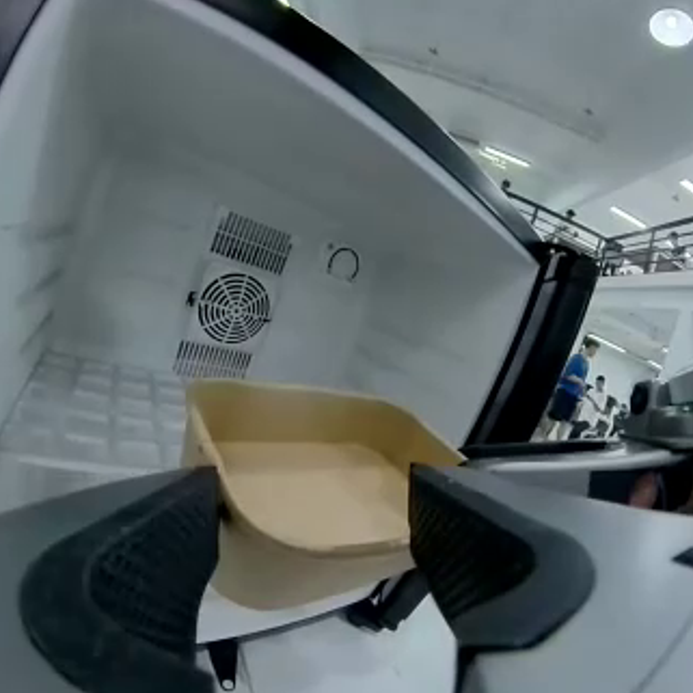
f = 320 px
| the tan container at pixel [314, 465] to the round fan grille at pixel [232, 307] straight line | 22.7 cm |
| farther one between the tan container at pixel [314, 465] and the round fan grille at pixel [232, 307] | the round fan grille |
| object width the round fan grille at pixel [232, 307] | 8.0 cm |
